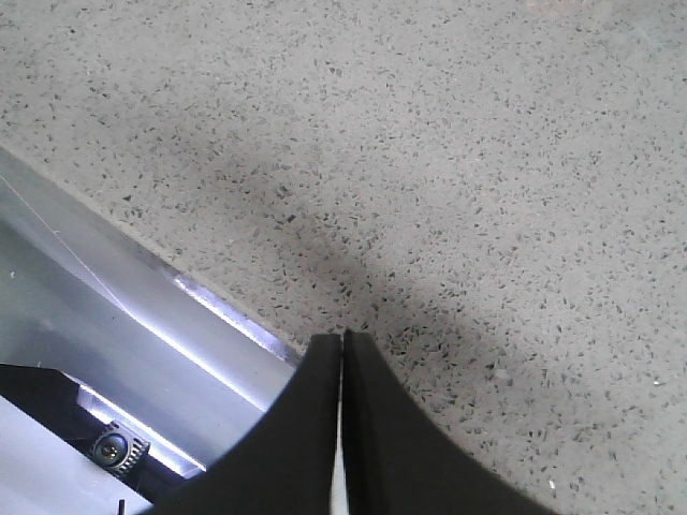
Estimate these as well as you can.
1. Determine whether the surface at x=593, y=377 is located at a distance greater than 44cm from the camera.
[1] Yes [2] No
2
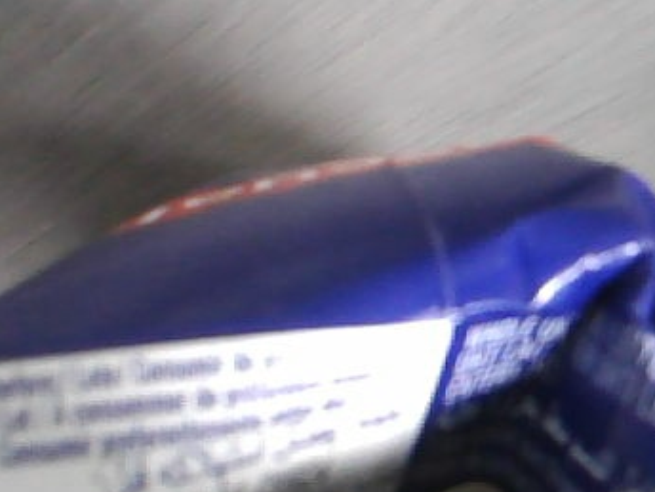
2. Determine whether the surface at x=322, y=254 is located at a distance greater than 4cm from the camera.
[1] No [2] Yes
2
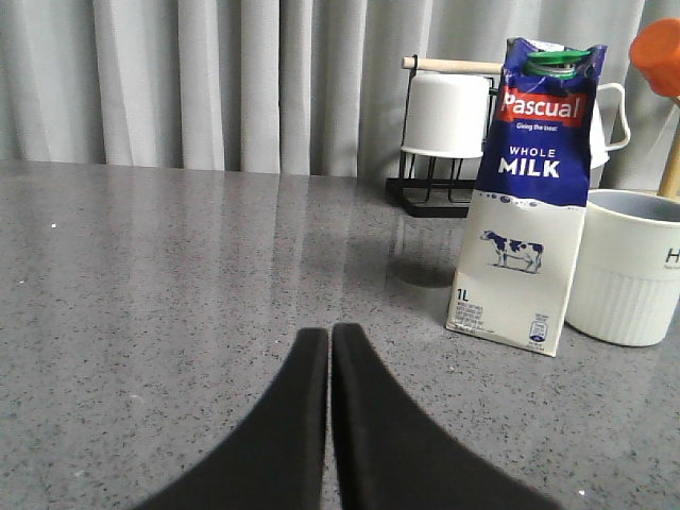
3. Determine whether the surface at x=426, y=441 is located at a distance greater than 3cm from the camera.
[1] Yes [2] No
1
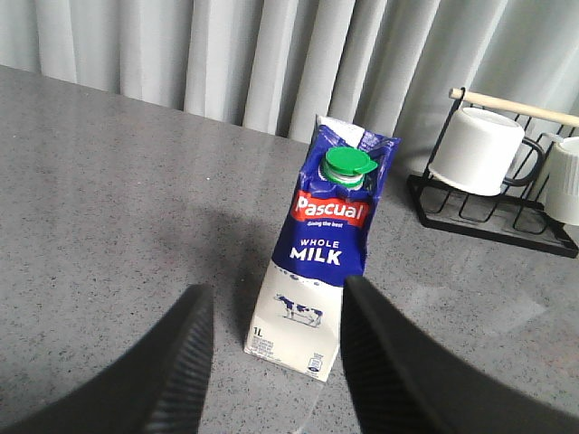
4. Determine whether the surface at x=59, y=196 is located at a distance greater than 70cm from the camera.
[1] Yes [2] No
2
